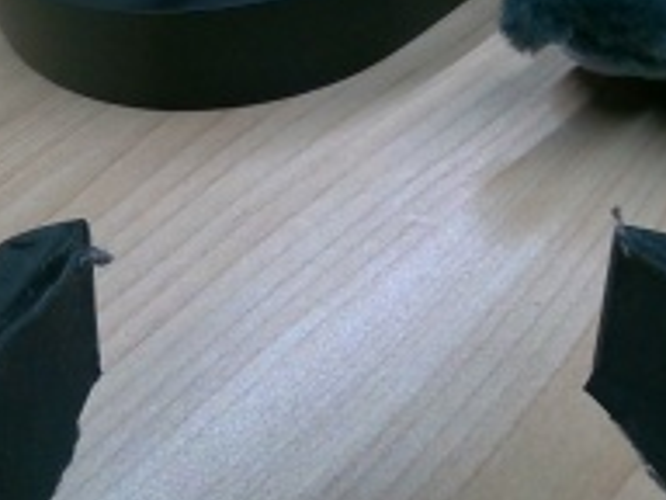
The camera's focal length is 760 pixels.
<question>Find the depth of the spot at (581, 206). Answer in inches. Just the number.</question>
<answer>7</answer>
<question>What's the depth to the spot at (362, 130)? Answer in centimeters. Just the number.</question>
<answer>19</answer>
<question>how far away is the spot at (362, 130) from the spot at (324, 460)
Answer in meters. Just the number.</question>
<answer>0.08</answer>
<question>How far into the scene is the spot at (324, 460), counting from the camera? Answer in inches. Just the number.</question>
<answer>5</answer>
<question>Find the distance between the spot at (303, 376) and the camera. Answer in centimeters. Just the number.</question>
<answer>15</answer>
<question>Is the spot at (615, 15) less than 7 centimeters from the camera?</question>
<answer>nope</answer>
